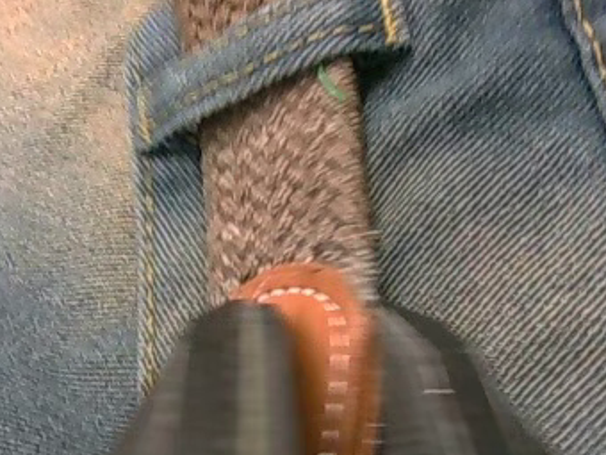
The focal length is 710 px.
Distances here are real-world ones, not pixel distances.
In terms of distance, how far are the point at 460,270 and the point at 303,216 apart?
2.4 cm

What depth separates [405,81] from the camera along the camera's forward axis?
0.112 metres

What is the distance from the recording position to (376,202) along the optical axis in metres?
0.106

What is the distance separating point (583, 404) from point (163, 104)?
77 millimetres

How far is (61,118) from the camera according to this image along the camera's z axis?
4.97 inches

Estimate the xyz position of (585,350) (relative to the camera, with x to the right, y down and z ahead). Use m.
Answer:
(0.037, 0.016, 0.092)

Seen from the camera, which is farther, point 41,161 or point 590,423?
point 41,161

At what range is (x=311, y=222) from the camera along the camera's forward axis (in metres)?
0.100

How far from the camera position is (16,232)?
0.383 feet

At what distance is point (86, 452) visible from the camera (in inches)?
3.90

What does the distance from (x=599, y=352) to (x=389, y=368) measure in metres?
0.030

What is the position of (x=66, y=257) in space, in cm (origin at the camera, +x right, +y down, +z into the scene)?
(-3.9, 0.5, 11.5)

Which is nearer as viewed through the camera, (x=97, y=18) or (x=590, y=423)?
(x=590, y=423)

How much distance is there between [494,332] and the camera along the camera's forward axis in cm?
9.7

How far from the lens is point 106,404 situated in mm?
103

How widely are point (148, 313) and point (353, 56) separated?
0.165 feet

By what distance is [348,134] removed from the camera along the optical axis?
0.104m

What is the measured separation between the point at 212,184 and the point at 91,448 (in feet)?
0.143

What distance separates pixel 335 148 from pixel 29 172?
0.183ft

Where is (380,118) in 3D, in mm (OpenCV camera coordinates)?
(12, -17, 111)
